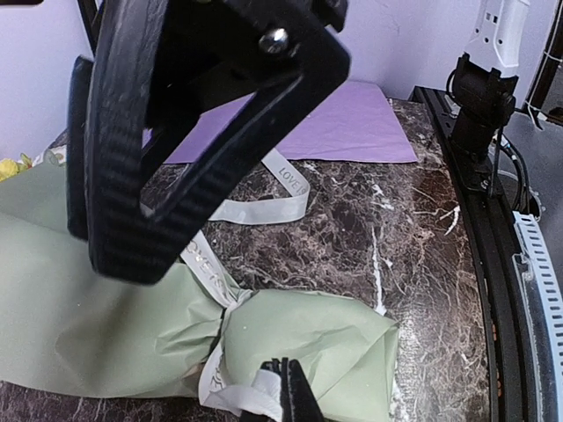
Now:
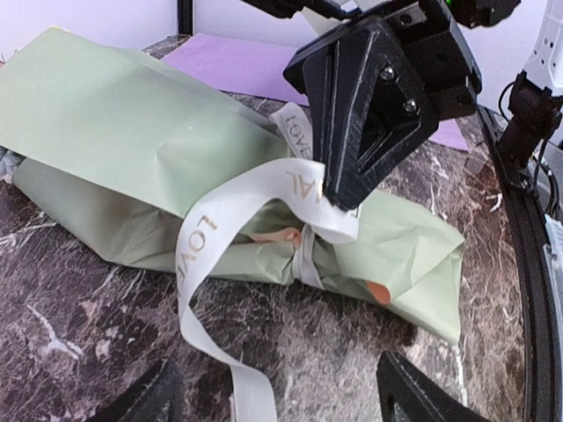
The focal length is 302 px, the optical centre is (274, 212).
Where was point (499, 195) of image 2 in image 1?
[456, 209]
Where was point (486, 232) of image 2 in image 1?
[441, 266]
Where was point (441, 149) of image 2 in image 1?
[383, 171]
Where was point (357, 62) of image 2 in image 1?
moved
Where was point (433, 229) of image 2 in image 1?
[346, 328]
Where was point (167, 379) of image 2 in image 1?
on the gripper
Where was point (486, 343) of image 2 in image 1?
[441, 399]
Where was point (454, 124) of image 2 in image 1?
[398, 127]
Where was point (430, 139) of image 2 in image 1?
[370, 160]
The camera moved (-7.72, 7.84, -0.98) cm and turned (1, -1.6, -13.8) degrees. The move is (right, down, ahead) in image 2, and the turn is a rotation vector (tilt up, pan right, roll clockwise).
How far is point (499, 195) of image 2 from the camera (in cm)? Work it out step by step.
Match in image 1: (456, 209)
Lens distortion: too large to triangulate
Depth by eye: about 33.0 cm
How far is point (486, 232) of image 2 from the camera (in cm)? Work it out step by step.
Match in image 1: (441, 266)
Lens distortion: too large to triangulate
Depth by eye: about 28.2 cm
